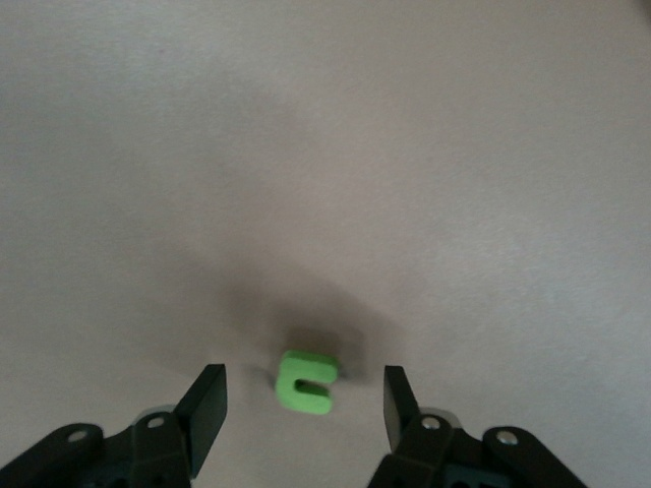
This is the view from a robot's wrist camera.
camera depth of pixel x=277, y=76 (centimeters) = 15.2
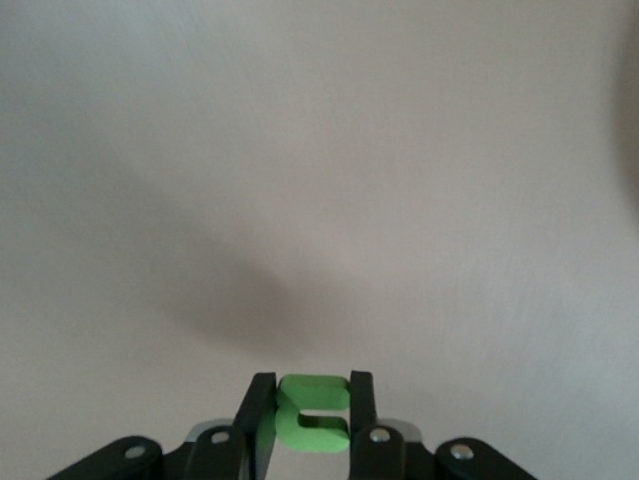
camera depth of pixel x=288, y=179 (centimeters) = 19.8
